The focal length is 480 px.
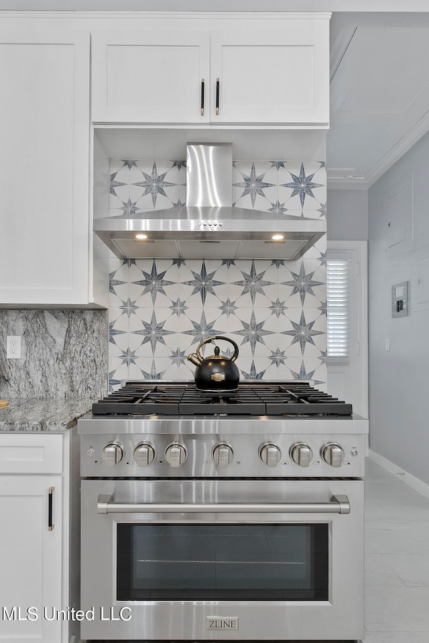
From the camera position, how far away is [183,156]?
2307mm

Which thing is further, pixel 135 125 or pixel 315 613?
pixel 135 125

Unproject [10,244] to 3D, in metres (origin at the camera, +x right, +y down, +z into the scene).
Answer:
(-0.83, -0.31, 1.95)

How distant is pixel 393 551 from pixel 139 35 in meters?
2.79

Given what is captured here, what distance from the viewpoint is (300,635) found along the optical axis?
1519mm

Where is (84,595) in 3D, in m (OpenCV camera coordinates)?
(-0.41, 0.87, 1.52)

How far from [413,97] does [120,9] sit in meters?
2.05

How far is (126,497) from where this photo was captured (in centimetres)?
153

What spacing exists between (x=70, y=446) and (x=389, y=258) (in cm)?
348

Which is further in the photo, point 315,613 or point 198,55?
point 198,55

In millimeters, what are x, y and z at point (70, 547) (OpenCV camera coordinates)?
(-475, 744, 1585)

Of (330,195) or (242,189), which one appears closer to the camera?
(242,189)

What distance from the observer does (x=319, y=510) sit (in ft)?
4.91

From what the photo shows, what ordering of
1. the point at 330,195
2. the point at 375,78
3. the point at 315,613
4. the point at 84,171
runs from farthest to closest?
1. the point at 330,195
2. the point at 375,78
3. the point at 84,171
4. the point at 315,613

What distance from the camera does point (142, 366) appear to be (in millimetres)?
2328

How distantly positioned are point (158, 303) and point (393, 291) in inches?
101

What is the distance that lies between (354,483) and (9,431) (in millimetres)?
1122

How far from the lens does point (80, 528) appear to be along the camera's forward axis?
1675mm

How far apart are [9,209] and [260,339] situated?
48.9 inches

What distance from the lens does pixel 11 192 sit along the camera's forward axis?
1.95 metres

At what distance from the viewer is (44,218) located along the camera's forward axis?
1959mm

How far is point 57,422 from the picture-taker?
1.55 meters

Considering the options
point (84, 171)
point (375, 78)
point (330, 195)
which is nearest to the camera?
point (84, 171)
